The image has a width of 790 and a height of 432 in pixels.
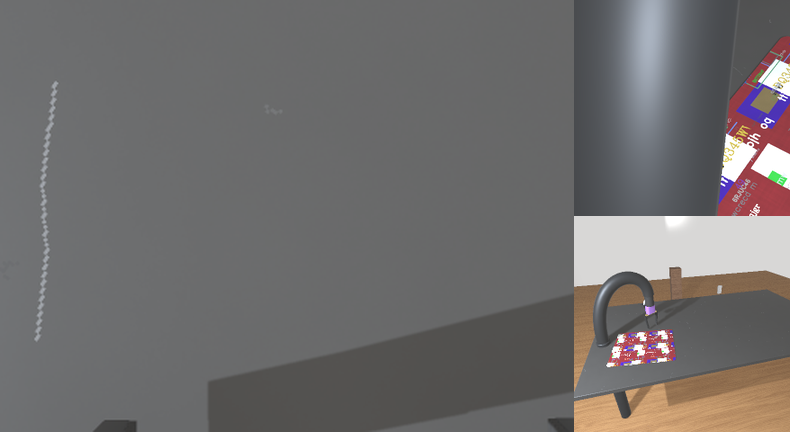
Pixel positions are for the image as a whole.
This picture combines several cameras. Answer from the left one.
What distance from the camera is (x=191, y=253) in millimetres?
162

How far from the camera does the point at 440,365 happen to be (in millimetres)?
164

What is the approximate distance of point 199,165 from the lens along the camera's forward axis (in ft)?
0.527

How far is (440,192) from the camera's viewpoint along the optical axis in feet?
0.529

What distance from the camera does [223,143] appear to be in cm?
16.0

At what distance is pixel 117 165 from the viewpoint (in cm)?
16.1

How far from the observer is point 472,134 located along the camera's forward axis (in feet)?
0.527
